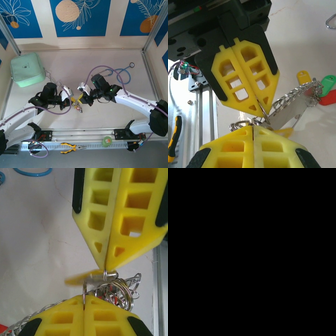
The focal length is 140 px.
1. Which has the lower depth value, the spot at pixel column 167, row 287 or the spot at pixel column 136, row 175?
The spot at pixel column 136, row 175.
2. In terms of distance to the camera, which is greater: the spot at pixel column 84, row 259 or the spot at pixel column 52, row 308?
The spot at pixel column 84, row 259.
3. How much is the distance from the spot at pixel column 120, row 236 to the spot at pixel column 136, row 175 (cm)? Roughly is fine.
About 3 cm.
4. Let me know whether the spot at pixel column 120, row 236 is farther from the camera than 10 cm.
No.
